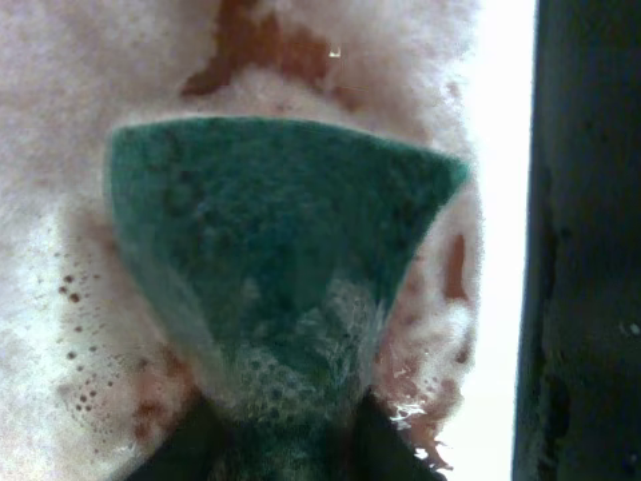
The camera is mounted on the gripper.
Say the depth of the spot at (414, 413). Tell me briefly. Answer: Close to 10.9 centimeters.
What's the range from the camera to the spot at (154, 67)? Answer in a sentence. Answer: It's 9.2 centimeters away.
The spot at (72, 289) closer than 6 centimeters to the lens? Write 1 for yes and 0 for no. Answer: 0
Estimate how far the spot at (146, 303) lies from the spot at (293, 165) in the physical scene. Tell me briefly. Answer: Best guess: 4.4 centimeters.
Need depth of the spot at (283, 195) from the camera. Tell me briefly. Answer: Depth: 8.7 centimeters.
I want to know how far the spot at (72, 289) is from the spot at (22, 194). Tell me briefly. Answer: About 2.3 centimeters apart.
